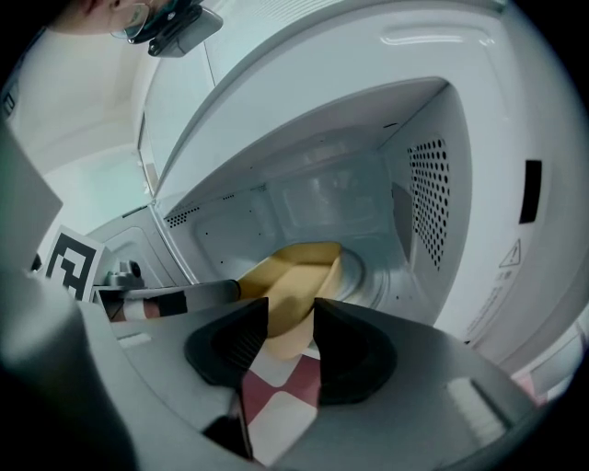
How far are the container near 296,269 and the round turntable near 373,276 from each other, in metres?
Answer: approximately 0.112 m
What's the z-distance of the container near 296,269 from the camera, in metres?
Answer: approximately 0.198 m
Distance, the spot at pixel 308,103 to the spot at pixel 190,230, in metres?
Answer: approximately 0.239 m
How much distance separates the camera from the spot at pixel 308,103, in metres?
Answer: approximately 0.038 m
